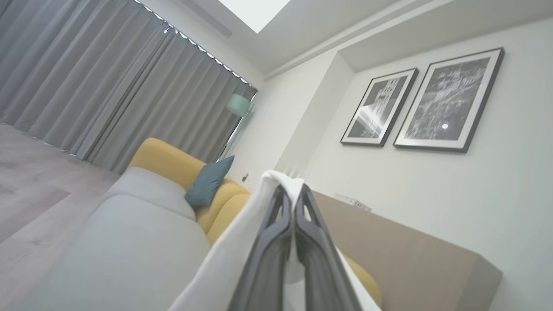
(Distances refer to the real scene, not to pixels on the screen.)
> Any idea how far the spot at pixel x=404, y=5 is from the spot at pixel x=522, y=36? Tell me briefly.
~0.74 meters
> is the spot at pixel x=255, y=58 more distant from the lens than the spot at pixel x=78, y=264
Yes.
> Which is closest to the camera between the spot at pixel x=404, y=5 and the spot at pixel x=115, y=197? Tell me briefly.
The spot at pixel x=115, y=197.
> I want to know how far the spot at pixel x=46, y=89 is from the camera. Tell me briefly.
The depth is 2.85 meters.
